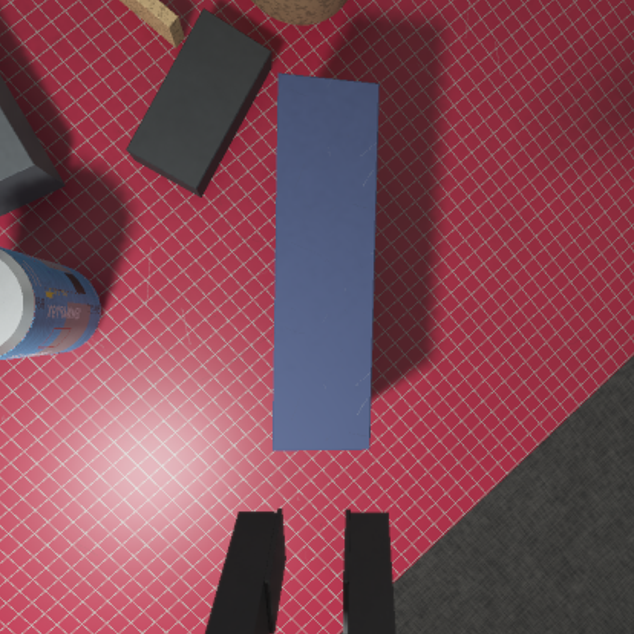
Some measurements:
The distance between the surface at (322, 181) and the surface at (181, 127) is 146 millimeters.
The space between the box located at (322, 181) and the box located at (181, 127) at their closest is 31 millimeters.
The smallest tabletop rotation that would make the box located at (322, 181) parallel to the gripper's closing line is 89°.
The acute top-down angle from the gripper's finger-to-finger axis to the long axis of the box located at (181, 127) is 62°.
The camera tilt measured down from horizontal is 86°.
